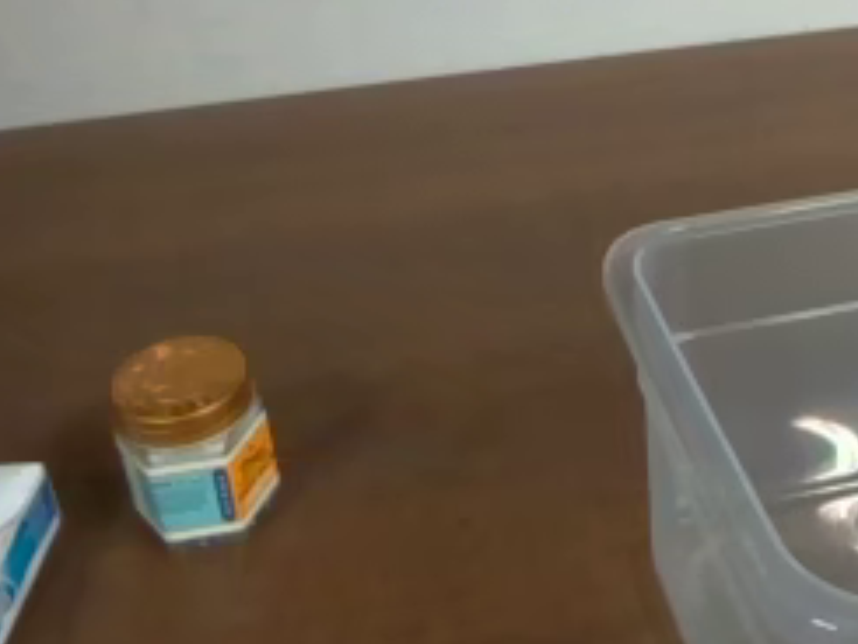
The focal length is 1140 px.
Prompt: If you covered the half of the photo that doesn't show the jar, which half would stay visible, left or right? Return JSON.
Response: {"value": "left"}

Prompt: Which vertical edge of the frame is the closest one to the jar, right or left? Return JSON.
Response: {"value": "left"}

